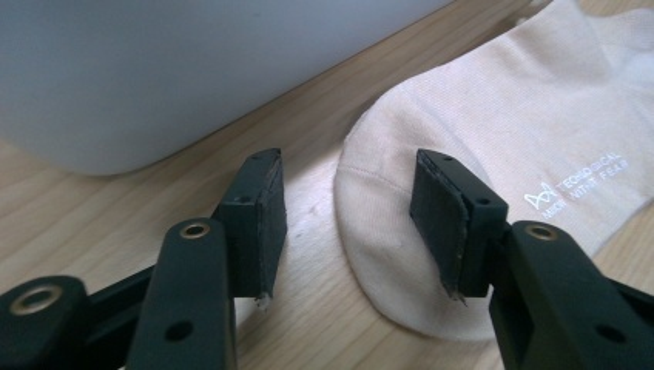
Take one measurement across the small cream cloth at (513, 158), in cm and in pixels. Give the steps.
Physical size ≈ 9.1 cm
Edges: (439, 66), (590, 254)
Size in pixels = sqrt((590 - 439)^2 + (254 - 66)^2) = 241 px
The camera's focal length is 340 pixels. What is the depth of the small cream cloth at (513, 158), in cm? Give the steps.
Distance = focal length * physical size / size in pixels = 340 * 9.1 / 241 = 12.8 cm
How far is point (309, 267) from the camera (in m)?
0.105
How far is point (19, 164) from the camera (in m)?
0.110
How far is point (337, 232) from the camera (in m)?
0.111
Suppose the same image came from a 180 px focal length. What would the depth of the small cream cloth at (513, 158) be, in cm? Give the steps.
Distance = focal length * physical size / size in pixels = 180 * 9.1 / 241 = 6.8 cm
